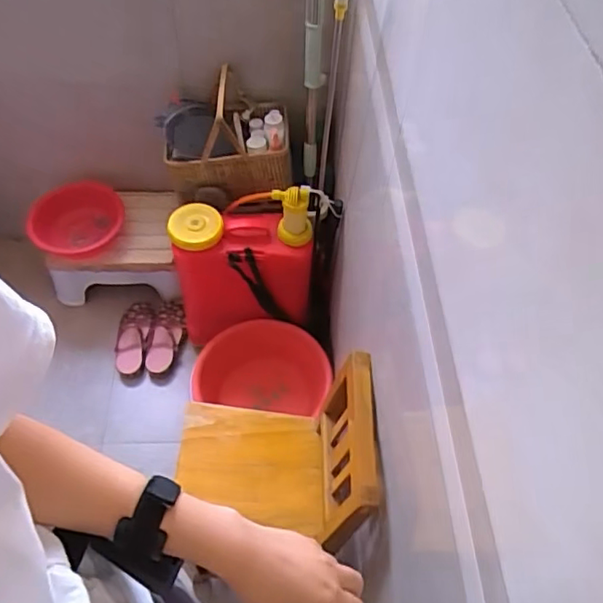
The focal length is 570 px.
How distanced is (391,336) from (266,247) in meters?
0.351

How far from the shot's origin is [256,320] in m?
1.537

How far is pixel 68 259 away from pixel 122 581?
130.2 cm

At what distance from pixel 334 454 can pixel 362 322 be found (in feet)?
1.175

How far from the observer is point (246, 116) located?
4.766 feet

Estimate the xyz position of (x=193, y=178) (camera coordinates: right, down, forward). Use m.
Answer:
(-0.263, -0.298, 1.385)

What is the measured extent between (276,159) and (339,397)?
593 mm

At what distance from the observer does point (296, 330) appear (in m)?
1.551

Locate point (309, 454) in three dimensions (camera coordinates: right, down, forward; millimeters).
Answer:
(17, 310, 1166)

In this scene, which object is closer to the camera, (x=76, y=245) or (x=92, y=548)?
(x=92, y=548)

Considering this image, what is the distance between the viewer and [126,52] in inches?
54.49

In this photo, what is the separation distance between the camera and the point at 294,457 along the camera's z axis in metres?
1.167

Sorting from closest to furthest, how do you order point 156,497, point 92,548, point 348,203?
point 156,497
point 92,548
point 348,203

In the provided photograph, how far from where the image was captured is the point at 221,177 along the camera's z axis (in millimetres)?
1372

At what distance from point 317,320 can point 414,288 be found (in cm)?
44.1

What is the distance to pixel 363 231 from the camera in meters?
1.261

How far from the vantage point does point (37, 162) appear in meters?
1.647

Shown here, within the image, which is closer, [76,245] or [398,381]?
[398,381]

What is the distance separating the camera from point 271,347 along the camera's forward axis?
156.1cm

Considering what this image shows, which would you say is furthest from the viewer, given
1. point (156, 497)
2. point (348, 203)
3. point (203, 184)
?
point (203, 184)

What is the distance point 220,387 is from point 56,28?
0.986m

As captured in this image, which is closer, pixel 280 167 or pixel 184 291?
pixel 280 167

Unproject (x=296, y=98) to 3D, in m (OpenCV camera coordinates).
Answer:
(-0.014, -0.507, 1.421)
